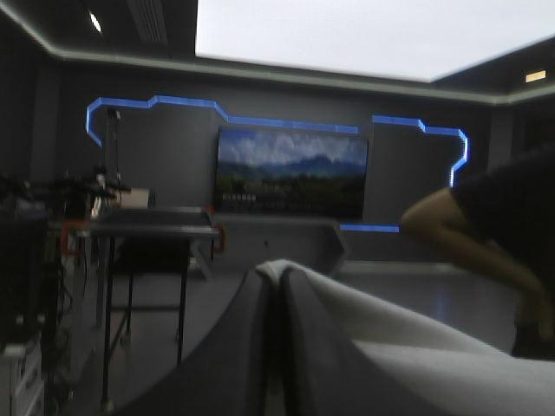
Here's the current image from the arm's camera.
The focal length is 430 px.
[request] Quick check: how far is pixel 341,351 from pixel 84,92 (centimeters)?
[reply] Around 387.6 centimeters
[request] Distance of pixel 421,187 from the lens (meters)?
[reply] Around 3.903 meters
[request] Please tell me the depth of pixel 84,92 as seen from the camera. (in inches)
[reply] Around 139.1 inches
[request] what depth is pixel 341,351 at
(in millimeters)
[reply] Around 77 millimeters
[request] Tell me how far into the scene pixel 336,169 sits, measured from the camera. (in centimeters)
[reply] Around 369.9 centimeters
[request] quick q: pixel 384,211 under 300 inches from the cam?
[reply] Yes
